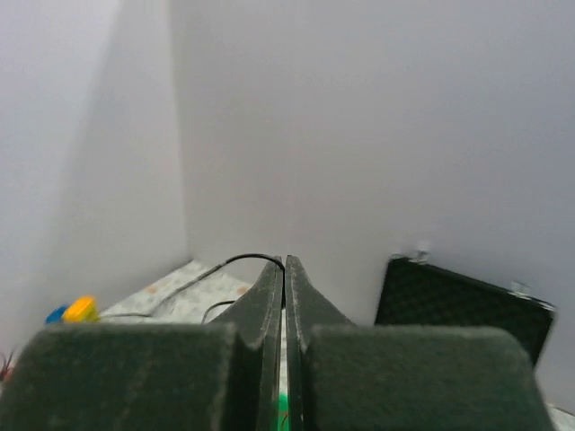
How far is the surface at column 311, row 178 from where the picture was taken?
82.1 cm
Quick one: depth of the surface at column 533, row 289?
65.0 cm
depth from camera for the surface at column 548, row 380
70.3 cm
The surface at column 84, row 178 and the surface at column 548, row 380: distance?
109.8 cm
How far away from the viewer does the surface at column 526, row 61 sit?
54.8 cm
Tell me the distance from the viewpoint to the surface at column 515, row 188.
61.3 cm
